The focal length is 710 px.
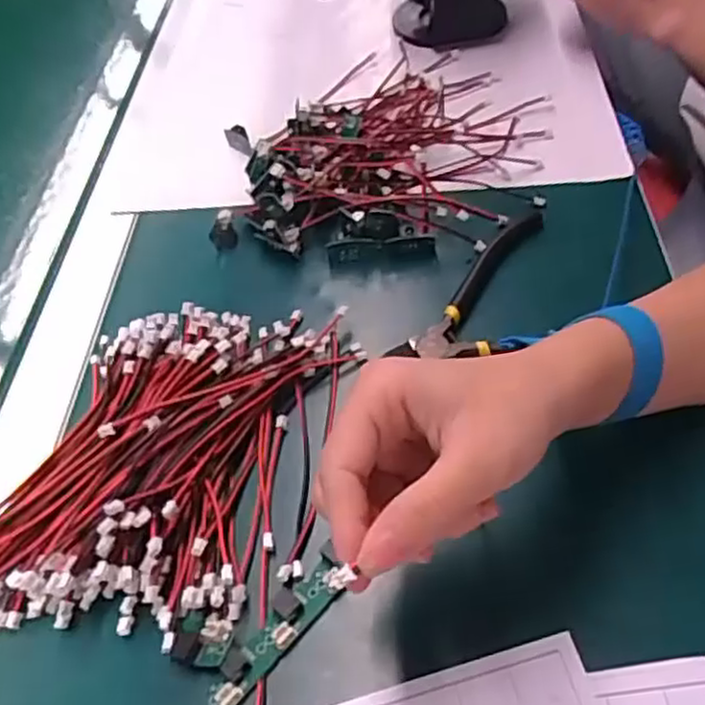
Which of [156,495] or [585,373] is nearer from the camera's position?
[585,373]

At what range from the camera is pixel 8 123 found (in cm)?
118.9

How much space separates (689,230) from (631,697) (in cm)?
52.1

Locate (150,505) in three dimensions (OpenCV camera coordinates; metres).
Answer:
(-0.092, 0.070, 0.330)

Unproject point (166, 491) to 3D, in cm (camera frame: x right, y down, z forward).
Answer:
(-8.5, 6.4, 33.2)

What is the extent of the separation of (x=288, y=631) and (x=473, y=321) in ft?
0.641

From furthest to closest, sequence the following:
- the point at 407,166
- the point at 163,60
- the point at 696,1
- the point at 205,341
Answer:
1. the point at 163,60
2. the point at 696,1
3. the point at 407,166
4. the point at 205,341

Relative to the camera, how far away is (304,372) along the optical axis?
0.387 meters

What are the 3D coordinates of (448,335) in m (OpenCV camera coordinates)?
(0.054, -0.010, 0.390)

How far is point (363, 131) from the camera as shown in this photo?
480mm

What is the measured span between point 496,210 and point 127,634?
0.320 metres

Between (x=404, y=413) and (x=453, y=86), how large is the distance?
0.397m

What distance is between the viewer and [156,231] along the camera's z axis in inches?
19.51

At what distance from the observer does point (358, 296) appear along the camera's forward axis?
1.434 feet

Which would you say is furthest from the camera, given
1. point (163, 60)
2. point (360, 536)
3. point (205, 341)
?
point (163, 60)

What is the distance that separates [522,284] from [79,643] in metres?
0.294

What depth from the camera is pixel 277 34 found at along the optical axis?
0.664m

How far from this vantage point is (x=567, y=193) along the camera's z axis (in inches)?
18.37

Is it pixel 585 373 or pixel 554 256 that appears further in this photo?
pixel 554 256

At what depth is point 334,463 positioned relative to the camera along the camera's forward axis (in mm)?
237

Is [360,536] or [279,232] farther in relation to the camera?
[279,232]

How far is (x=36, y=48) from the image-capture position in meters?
1.205

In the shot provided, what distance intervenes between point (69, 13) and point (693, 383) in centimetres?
127.9
